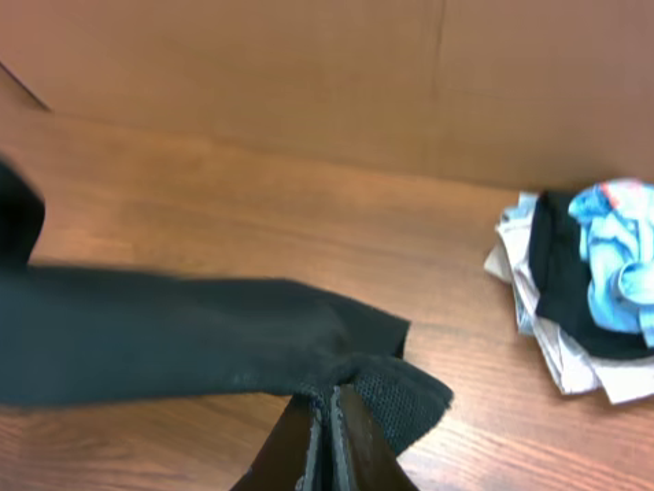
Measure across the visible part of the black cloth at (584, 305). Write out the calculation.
True size ~ 19.5 cm
Opposite edges: (533, 216), (616, 360)
Apparent size = sqrt((616 - 533)**2 + (360 - 216)**2) = 166 px
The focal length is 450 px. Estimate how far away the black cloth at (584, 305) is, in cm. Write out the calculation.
Distance = focal length * true size / apparent size = 450 * 19.5 / 166 = 52.9 cm
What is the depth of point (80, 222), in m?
0.796
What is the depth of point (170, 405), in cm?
60.1
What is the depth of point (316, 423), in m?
0.075
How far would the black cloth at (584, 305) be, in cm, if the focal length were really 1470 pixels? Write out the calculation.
Distance = focal length * true size / apparent size = 1470 * 19.5 / 166 = 172.7 cm
